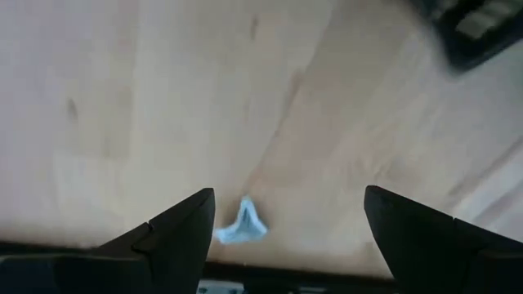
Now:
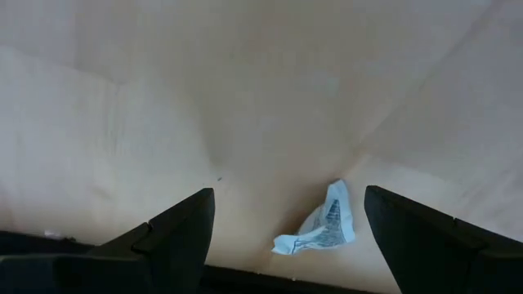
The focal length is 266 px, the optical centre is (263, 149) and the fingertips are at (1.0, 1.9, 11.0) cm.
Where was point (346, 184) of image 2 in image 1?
[251, 197]
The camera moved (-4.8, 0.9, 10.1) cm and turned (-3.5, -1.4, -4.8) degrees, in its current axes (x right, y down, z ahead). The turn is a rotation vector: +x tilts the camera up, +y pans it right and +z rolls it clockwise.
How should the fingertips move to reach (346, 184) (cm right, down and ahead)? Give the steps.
In image 1: (251, 197)
Lens distortion: small
Corrected for the turn = (251, 197) rotated by (3.5, 1.4, 4.8) degrees = (254, 179)
Shift in x = 254 - 346 = -92 px
Pixels from centre = 254 - 263 = -9 px
Depth = (focal length * move right - pixels from centre * move ahead) / shift = (266 * (-4.8) - (-9) * 10.1) / (-92) = (-1276.8 - (-90.9)) / (-92) = -1185.9 / (-92) = 12.9 cm
Right of the camera = (x - centre x) * depth / focal length = (346 - 263) * 12.9 / 266 = 4.0 cm
Down from the camera = (y - centre y) * depth / focal length = (184 - 149) * 12.9 / 266 = 1.7 cm
From the fingertips = (right, down, depth) - fingertips = (4.0, 1.7, 12.9) - (1.0, 1.9, 11.0) = (3.0, -0.2, 1.9) cm
Would the fingertips close on that exact spot? no
